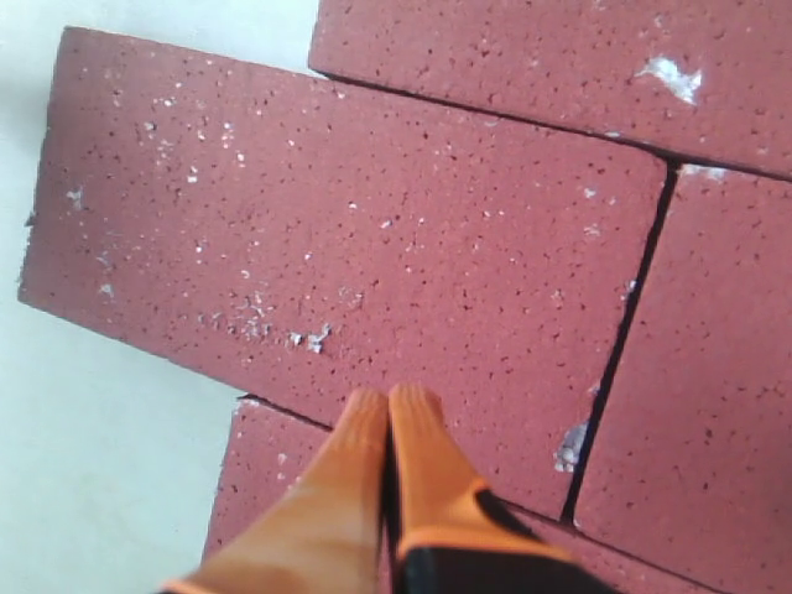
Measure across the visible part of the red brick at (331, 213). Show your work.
Actual span ≈ 11.8 cm
Opposite edges: (273, 400), (370, 90)
Span in the image = √((370 − 273)² + (400 − 90)²) = 325 px
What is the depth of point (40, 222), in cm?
26.1
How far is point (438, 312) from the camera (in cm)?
20.5
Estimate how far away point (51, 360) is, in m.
0.330
